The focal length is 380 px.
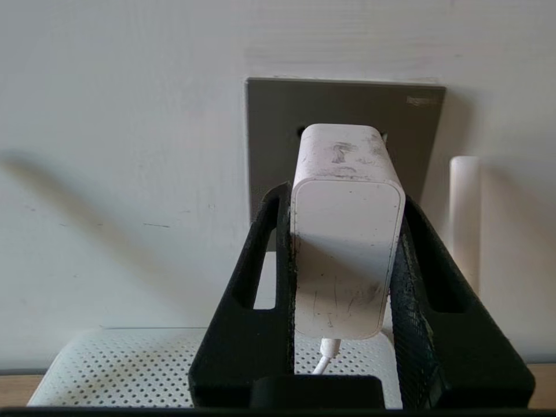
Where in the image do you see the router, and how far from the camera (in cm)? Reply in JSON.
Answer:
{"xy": [124, 371], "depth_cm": 22.7}

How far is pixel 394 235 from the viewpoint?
0.323ft

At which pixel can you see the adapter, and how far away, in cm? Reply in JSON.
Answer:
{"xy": [346, 231], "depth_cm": 9.9}

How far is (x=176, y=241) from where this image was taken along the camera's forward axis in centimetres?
21.1

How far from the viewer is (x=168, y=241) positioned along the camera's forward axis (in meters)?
0.211

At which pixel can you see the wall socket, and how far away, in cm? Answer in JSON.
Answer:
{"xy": [281, 115], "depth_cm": 16.7}

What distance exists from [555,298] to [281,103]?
211mm

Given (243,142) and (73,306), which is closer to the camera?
(243,142)

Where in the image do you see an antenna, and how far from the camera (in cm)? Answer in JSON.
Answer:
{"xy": [464, 220], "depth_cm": 18.5}

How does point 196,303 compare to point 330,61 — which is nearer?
point 330,61

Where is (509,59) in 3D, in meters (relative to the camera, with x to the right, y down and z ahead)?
(0.101, -0.065, 0.157)

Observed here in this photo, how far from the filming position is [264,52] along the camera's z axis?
0.161 m

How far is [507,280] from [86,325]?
26.6cm

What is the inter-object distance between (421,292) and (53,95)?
177mm

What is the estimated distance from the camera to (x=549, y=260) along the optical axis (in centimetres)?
21.0

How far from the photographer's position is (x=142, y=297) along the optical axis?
23.4 centimetres

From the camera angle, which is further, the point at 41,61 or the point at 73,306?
the point at 73,306

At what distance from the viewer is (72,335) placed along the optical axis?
25.3 cm

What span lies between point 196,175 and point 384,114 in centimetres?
9.5

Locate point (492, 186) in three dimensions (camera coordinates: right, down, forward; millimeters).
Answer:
(111, -12, 186)

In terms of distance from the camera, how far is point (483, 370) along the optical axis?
0.210 feet
